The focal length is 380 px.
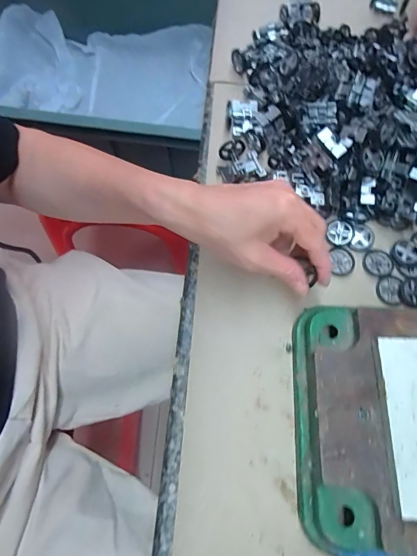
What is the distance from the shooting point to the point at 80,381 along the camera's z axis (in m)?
0.476

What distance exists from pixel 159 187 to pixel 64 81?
0.551 meters

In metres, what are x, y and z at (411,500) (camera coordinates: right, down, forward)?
(0.123, 0.133, 0.236)

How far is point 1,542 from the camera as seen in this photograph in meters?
0.401

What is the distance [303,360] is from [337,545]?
115mm

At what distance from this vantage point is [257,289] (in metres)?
0.340

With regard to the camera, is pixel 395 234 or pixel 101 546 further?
pixel 101 546

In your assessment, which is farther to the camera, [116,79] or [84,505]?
[116,79]

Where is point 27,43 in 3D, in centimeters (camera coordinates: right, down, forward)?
(-33.3, -43.5, 69.2)

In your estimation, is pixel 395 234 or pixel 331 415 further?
pixel 395 234

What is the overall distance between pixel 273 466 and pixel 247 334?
0.318 ft

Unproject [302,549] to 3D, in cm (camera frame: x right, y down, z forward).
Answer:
(6.6, 18.3, 27.7)

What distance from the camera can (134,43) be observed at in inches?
28.20

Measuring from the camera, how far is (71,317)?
18.05 inches

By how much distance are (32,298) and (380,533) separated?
0.391 m

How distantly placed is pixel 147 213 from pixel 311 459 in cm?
21.5

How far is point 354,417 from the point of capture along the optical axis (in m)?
0.265

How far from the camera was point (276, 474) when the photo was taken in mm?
291

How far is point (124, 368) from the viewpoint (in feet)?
1.564

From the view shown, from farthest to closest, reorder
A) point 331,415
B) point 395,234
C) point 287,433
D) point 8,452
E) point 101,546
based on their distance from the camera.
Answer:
point 101,546, point 8,452, point 395,234, point 287,433, point 331,415

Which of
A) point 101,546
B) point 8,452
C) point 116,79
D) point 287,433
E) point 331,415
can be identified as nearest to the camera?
point 331,415

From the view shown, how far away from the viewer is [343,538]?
25.2cm

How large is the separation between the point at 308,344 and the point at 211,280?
0.103m
